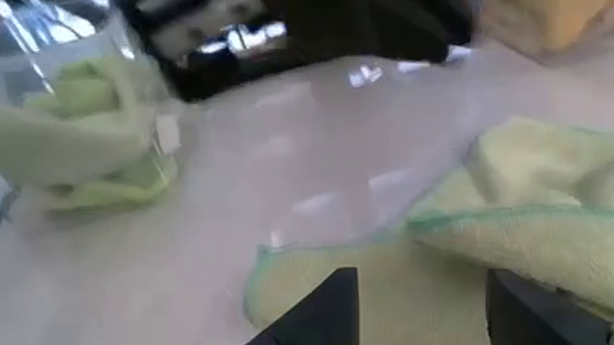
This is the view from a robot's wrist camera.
### Could you tell me how far apart the spot at pixel (205,203) and the spot at pixel (89,121) really are? [centimeters] No need to be exact. Reply in plain English.
That's roughly 11cm.

### Can you tell how far the spot at pixel (388,125) is from the camera? [centimeters] No need to be exact. Reply in plain English.
Its depth is about 48cm.

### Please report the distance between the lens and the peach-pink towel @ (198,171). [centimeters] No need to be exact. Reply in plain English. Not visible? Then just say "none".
none

